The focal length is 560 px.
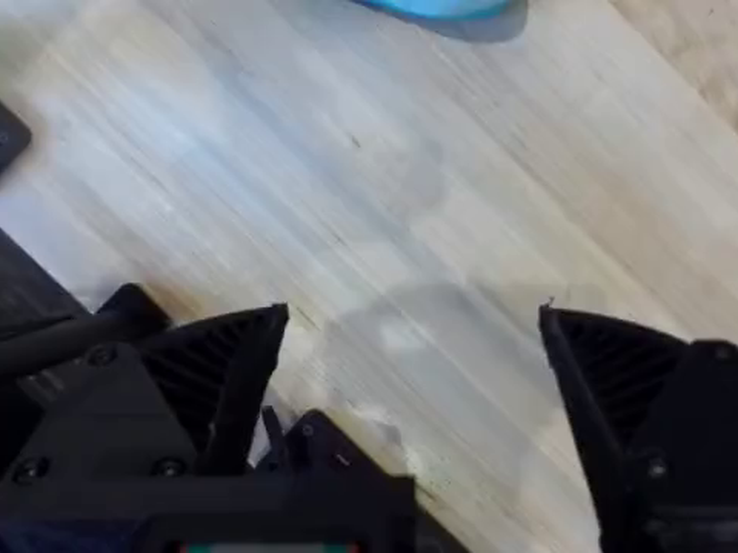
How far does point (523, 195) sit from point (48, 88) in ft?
1.229

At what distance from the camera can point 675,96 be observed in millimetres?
415

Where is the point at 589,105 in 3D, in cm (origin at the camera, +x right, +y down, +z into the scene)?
(16.9, -13.2, 42.0)

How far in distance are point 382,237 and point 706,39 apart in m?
0.292

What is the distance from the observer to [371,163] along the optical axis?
43.4 centimetres

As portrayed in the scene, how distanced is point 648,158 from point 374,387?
277 millimetres

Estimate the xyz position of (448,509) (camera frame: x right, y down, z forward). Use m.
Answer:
(0.063, 0.184, 0.444)

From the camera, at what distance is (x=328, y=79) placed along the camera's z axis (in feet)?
1.420

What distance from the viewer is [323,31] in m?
0.431

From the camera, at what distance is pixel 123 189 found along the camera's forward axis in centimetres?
44.8

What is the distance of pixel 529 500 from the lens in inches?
17.29

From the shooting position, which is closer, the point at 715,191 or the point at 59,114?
the point at 715,191

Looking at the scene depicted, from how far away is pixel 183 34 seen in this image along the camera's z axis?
439 millimetres

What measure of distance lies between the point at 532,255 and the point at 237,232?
0.229 meters

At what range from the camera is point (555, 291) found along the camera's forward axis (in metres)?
0.429

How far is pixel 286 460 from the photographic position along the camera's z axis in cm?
43.0

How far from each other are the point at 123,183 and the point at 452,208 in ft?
0.836

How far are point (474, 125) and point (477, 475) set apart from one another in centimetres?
27.4

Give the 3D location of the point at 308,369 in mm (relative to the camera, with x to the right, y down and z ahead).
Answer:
(-47, 73, 446)
